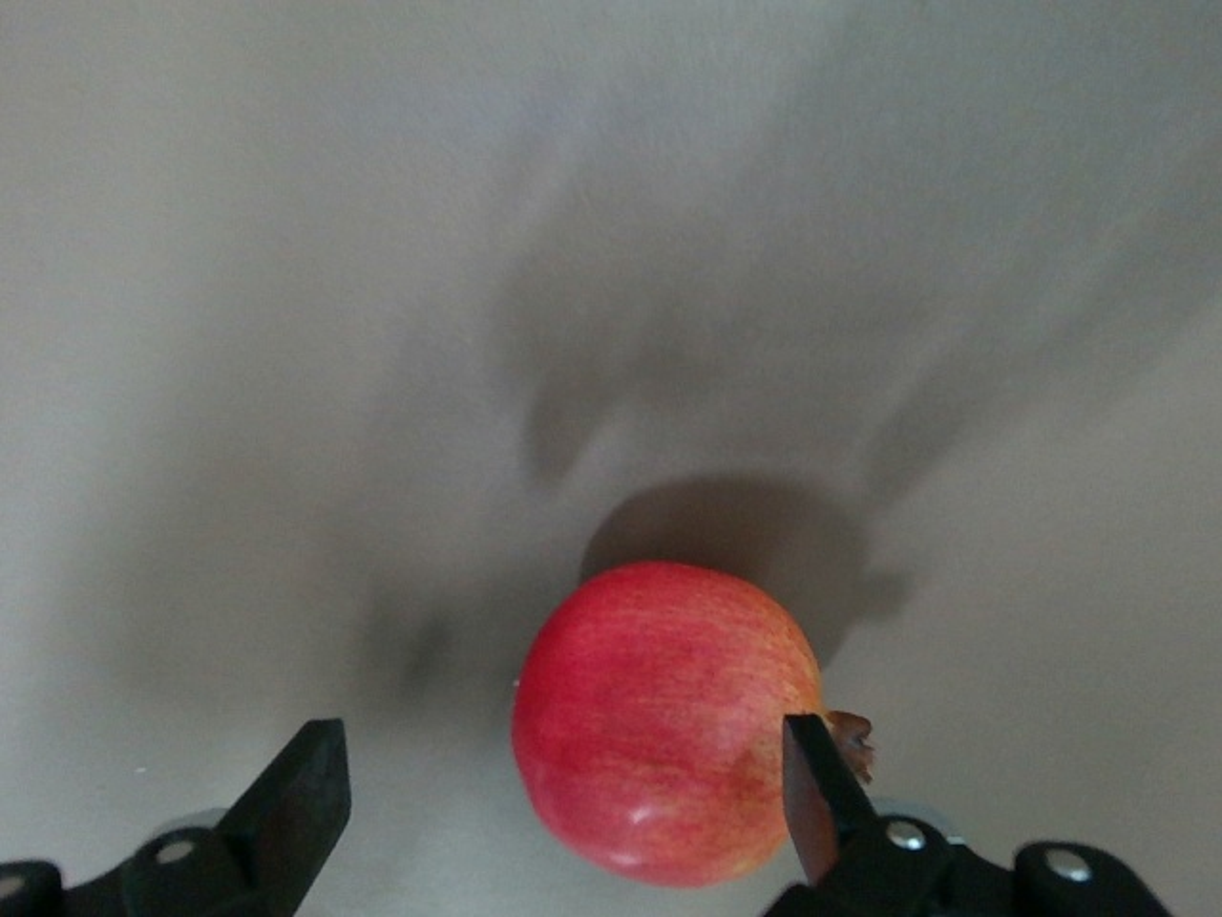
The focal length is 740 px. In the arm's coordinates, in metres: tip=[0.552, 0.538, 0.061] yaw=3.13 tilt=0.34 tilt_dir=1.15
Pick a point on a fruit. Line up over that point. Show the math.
Fruit: pixel (665, 719)
Where the gripper would land: (566, 730)
Gap right in the picture: about 0.021 m
Gap up in the picture: about 0.006 m
Picture right, in the arm's axes = (cos(yaw), sin(yaw)) = (cos(3.13), sin(3.13)) = (-1.000, 0.012)
Picture up, in the arm's axes = (-sin(yaw), cos(yaw)) = (-0.012, -1.000)
Move = gap right * picture right + gap up * picture up = 0.021 * (-1.000, 0.012) + 0.006 * (-0.012, -1.000) = (-0.021, -0.006) m
Target = tip + move = (0.552, 0.538) + (-0.021, -0.006) = (0.531, 0.532) m
Length of the move = sqrt((-0.021)^2 + (-0.006)^2) = 0.022 m
Already lined up (within 0.02 m)? 0.022 >= 0.02, so no
